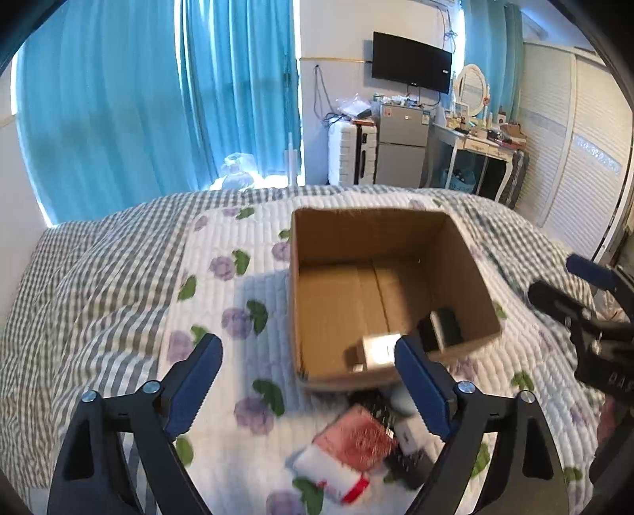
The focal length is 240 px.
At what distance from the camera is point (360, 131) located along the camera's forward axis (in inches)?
56.56

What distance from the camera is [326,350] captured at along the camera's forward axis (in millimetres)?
294

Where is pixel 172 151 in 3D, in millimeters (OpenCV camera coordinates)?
(-952, -844, 1385)

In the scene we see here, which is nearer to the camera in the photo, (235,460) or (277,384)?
(235,460)

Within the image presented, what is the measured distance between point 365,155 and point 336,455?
173.6 cm

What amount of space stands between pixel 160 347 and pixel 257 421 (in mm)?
139

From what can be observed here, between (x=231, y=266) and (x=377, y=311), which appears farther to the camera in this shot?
(x=231, y=266)

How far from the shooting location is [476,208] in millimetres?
466

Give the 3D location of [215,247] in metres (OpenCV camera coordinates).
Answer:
(-0.151, -0.040, 0.381)

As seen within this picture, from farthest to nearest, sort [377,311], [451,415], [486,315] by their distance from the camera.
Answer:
[377,311] > [486,315] > [451,415]

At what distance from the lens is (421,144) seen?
1.526 m

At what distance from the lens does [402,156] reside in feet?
5.235

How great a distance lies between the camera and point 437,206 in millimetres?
478

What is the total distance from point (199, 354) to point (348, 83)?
6.935ft

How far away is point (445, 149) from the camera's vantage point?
166.7 centimetres

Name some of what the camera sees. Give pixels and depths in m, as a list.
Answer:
- black block (445, 324): 0.273 m
- open cardboard box (380, 229): 0.317 m
- white block (376, 351): 0.266 m

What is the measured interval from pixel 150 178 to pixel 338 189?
3.986 feet

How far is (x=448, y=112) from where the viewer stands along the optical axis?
1450mm
